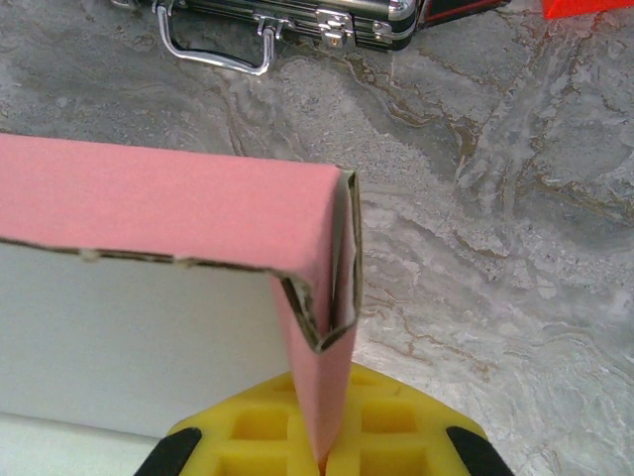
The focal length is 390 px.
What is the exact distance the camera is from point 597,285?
0.853 feet

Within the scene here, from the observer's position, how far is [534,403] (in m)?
0.259

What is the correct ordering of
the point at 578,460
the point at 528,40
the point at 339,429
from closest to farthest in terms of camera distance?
1. the point at 339,429
2. the point at 578,460
3. the point at 528,40

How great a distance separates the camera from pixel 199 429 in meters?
0.064

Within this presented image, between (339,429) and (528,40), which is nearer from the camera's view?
(339,429)

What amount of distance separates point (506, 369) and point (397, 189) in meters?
0.147

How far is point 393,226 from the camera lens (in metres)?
0.288

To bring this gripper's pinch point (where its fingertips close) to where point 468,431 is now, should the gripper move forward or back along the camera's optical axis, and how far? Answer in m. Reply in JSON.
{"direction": "back", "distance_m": 0.031}

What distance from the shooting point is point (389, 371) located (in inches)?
10.94

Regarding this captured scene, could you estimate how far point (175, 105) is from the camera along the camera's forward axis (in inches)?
13.02

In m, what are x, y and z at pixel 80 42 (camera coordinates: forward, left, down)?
(0.355, 0.220, -0.182)

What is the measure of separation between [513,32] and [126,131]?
325 mm

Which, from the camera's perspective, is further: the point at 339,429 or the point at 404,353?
the point at 404,353

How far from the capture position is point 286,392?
77 millimetres

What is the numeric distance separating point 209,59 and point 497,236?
0.874 ft

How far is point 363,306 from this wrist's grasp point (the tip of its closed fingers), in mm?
196

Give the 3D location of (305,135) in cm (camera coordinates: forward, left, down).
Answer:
(30.8, 1.0, -8.2)

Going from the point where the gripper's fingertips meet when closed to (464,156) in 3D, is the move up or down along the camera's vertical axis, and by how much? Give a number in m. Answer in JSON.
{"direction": "up", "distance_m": 0.096}

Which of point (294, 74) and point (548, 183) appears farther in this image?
point (294, 74)

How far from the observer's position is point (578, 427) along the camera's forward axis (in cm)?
25.3

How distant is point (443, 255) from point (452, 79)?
134 millimetres

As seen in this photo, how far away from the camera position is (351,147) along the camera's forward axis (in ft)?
0.985

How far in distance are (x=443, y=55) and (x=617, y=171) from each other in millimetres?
149

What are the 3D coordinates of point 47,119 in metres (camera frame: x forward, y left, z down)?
(0.353, 0.250, -0.110)

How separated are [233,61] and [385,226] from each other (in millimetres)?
182

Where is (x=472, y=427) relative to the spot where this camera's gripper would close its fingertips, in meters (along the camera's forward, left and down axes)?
(-0.030, -0.024, -0.004)

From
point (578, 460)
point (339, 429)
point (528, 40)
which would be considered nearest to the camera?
point (339, 429)
